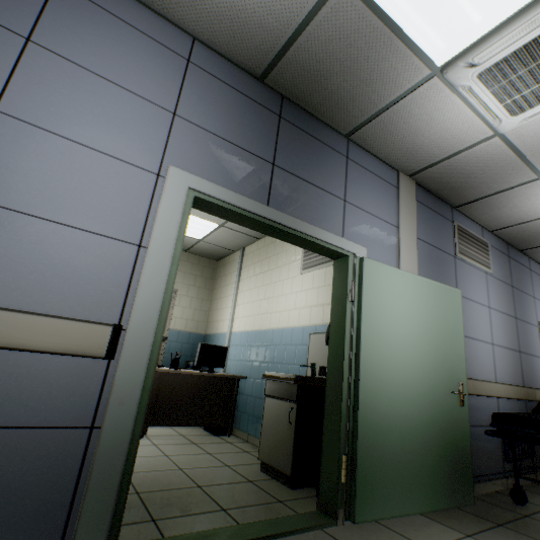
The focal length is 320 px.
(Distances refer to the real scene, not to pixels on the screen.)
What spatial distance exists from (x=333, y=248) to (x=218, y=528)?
7.05ft

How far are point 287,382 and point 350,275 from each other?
1.26 meters

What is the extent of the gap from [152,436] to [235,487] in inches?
82.6

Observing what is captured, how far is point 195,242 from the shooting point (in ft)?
21.9

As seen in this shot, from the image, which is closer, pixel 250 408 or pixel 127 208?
pixel 127 208

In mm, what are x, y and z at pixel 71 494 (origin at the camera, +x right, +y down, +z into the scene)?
(-928, 1058, 1609)

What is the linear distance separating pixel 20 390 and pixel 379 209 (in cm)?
310

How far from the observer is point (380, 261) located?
3.15 m

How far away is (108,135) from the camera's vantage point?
2.01m

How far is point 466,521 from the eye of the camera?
257 centimetres

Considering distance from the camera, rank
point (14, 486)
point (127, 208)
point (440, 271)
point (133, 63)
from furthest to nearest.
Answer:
point (440, 271), point (133, 63), point (127, 208), point (14, 486)

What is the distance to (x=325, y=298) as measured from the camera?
4.06 metres

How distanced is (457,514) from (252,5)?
4.26 meters

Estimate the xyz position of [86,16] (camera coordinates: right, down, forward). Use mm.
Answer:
(-1130, -1574, 2069)

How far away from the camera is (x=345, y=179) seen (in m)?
3.11

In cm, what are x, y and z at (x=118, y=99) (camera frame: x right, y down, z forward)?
(-94, -106, 207)

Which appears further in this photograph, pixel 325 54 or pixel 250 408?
pixel 250 408

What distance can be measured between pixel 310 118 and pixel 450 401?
9.83 ft

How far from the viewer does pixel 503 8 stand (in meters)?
1.92

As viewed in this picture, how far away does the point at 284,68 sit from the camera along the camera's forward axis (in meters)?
2.57

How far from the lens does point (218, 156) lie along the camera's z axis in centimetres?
239

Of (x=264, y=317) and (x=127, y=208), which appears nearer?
(x=127, y=208)

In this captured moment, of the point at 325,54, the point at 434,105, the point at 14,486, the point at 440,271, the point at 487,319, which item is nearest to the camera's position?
the point at 14,486
